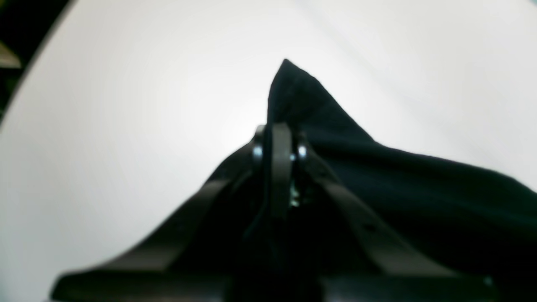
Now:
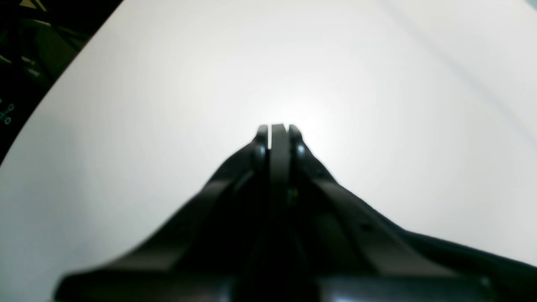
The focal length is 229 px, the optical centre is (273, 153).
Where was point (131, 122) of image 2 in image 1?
[32, 231]
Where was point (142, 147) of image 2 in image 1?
[43, 265]
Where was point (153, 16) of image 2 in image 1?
[64, 86]
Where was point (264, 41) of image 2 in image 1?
[193, 102]
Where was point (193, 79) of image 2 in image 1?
[107, 163]
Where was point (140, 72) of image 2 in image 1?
[47, 160]
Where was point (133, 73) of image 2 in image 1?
[38, 163]
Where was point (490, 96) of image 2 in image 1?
[475, 144]
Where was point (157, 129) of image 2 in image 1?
[62, 238]
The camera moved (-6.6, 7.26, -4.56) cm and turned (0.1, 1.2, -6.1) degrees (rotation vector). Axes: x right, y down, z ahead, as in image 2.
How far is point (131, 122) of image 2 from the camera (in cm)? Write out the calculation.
Same point in image 1: (32, 231)
Lens distortion: too large to triangulate
Depth ≈ 22.2 cm
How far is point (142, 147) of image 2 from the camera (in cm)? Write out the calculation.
Same point in image 1: (43, 265)
Lens distortion: small
Without the rotation = (43, 265) rotated by (-0.1, -1.2, 6.1) degrees = (22, 242)
Disparity in x = 22 - 142 = -120 px
Pixels from centre = 22 - 273 = -251 px
Depth = (focal length · move right - pixels from centre · move ahead) / disparity = (229 · (-6.6) - (-251) · (-4.56)) / (-120) = (-1511.4 - 1144.56) / (-120) = -2655.96 / (-120) = 22.1 cm
